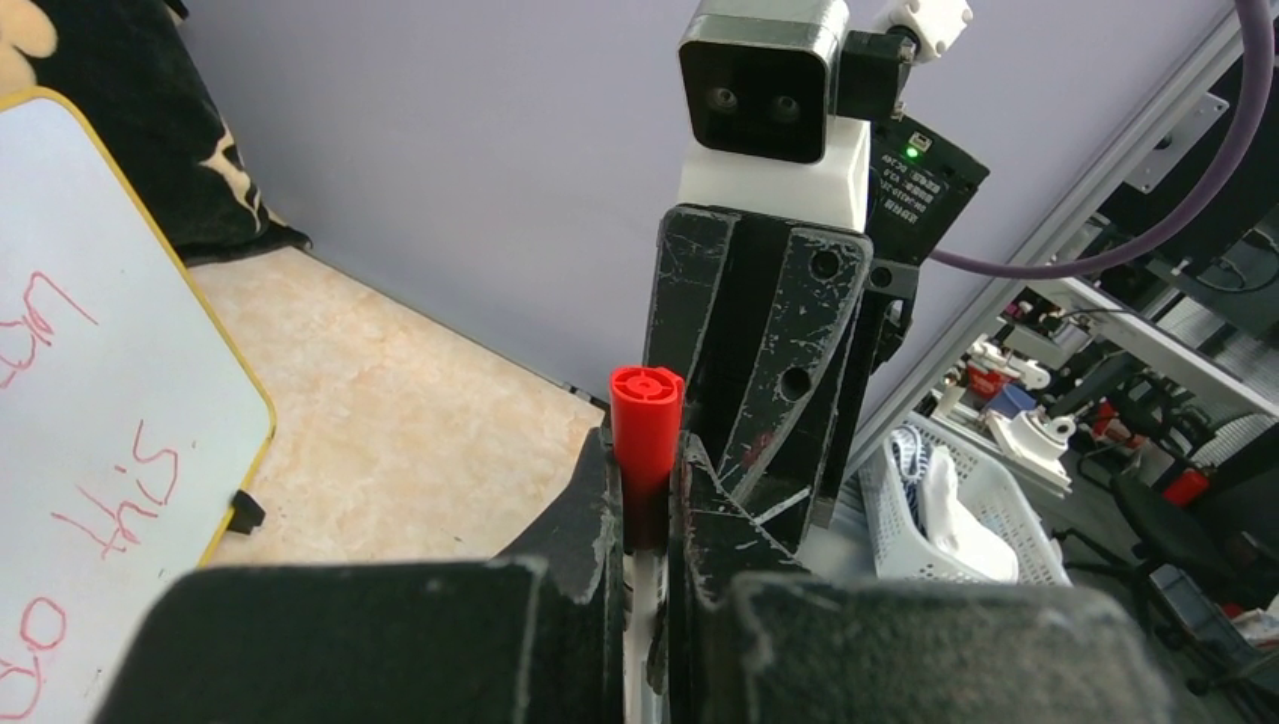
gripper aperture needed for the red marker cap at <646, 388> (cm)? 1 cm
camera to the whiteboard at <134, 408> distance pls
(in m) 0.40 m
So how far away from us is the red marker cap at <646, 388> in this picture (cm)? 11 cm
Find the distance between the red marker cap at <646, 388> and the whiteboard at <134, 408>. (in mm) 431 mm
